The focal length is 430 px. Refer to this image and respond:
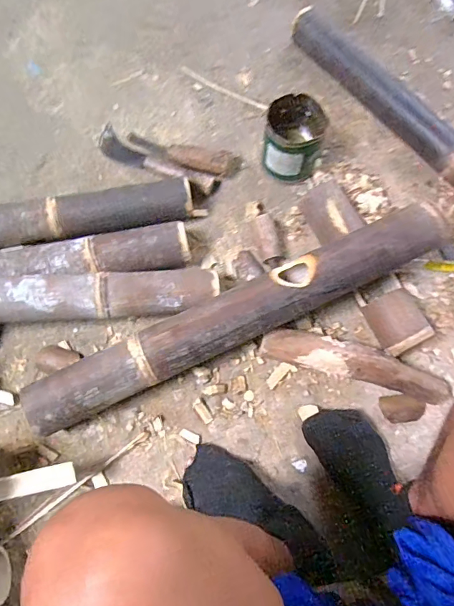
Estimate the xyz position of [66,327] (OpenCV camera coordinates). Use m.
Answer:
(-0.262, 0.040, 0.699)

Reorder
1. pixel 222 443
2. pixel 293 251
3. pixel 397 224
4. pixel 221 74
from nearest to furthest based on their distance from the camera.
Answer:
pixel 397 224 < pixel 222 443 < pixel 293 251 < pixel 221 74

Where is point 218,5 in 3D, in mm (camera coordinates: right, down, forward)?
(-17, -605, 868)

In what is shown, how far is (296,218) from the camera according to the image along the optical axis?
763mm

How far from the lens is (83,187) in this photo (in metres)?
0.762

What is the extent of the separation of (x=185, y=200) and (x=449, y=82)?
1.959ft

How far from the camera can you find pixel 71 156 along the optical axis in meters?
0.775

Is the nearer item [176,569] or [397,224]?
[176,569]

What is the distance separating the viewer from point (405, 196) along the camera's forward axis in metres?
0.783

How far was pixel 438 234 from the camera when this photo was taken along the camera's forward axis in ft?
2.072

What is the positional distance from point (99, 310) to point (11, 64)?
0.553m

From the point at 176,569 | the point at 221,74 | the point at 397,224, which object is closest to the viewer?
the point at 176,569

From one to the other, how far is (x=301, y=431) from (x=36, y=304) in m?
0.441

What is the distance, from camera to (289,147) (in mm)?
687

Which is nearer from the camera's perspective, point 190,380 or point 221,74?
point 190,380

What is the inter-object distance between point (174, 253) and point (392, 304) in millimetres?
352

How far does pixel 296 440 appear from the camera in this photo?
2.184 feet

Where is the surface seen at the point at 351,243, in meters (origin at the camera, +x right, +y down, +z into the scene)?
(0.177, -0.084, 0.608)

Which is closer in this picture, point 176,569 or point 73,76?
point 176,569

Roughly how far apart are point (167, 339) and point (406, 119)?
581 mm

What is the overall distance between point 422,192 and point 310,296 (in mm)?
343

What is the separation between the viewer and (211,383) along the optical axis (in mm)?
685

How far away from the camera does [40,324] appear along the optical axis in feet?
2.283
